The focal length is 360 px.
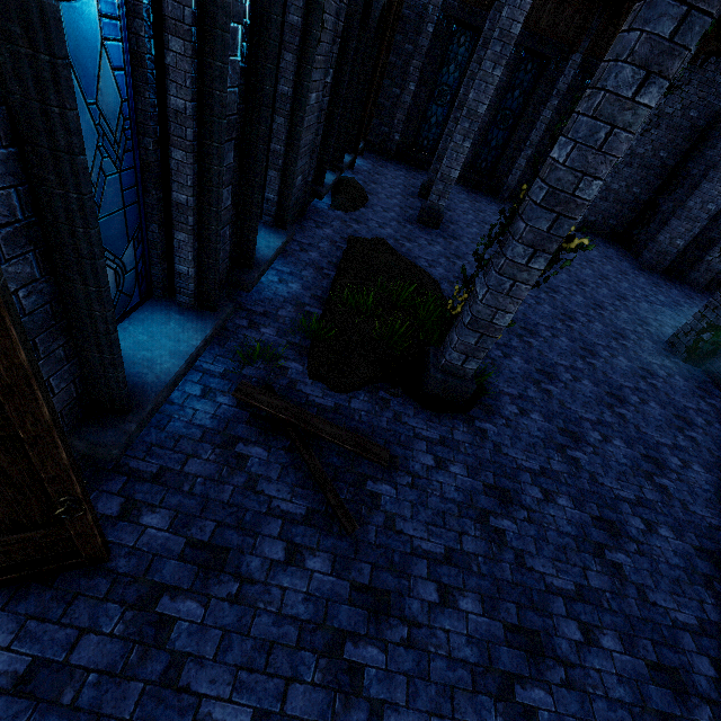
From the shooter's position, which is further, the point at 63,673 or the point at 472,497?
the point at 472,497

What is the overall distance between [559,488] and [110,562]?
5.08 metres

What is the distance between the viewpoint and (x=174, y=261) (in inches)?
158

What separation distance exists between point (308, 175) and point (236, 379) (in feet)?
19.6

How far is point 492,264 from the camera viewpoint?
14.3 ft

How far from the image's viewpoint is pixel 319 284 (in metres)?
6.96

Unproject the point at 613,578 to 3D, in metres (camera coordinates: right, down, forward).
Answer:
(2.86, 2.47, 4.08)

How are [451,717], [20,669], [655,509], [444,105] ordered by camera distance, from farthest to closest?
1. [444,105]
2. [655,509]
3. [451,717]
4. [20,669]

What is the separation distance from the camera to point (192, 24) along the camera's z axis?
8.94 feet

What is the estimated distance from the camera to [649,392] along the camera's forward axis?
24.9 ft

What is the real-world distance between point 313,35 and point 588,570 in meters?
7.67

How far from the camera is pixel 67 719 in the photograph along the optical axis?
7.36 ft

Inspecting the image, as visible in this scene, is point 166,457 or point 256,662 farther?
point 166,457

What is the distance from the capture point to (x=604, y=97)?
10.2ft

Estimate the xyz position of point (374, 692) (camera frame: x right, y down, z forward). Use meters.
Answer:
(0.11, 2.54, 2.76)

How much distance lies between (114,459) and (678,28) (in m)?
5.65

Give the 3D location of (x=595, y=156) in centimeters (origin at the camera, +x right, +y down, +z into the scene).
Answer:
(218, -190, 335)

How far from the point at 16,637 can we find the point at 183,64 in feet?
14.2

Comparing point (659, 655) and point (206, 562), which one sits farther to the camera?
point (659, 655)

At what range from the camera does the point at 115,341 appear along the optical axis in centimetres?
266

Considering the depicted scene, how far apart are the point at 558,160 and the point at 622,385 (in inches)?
230

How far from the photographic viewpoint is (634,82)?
118 inches

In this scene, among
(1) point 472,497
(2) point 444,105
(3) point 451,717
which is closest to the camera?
(3) point 451,717
